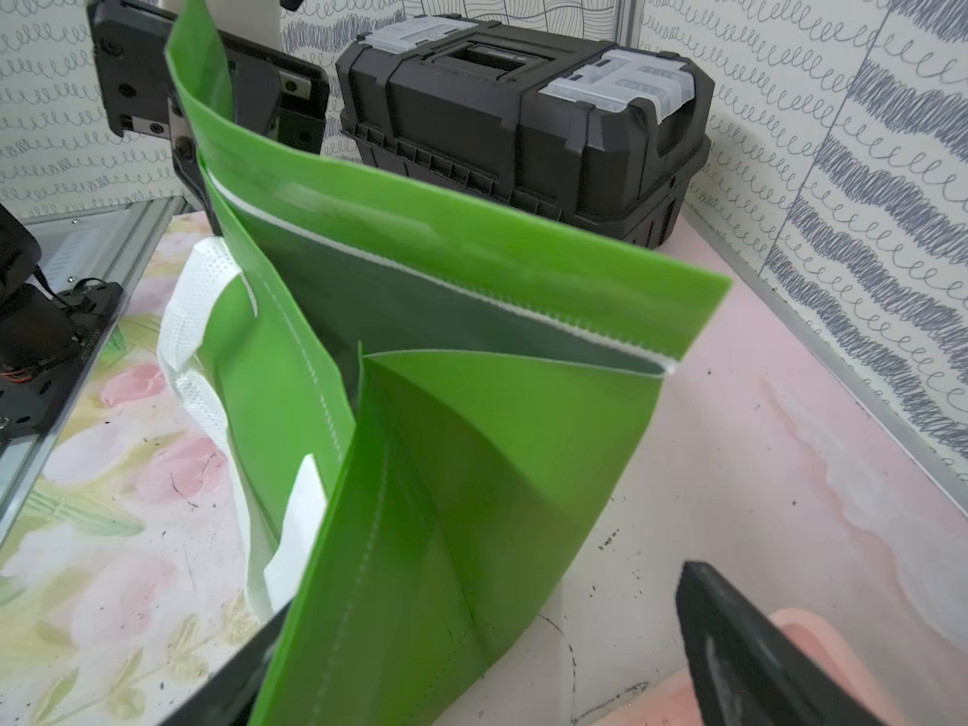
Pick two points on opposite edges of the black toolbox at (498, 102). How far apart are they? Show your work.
Actual span ≈ 42.2 cm
Edges: (341, 56), (703, 163)
Span in pixels = sqrt((703 - 341)^2 + (163 - 56)^2) = 377 px
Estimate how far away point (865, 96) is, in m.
0.338
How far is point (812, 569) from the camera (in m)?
0.279
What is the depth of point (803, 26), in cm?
37.7
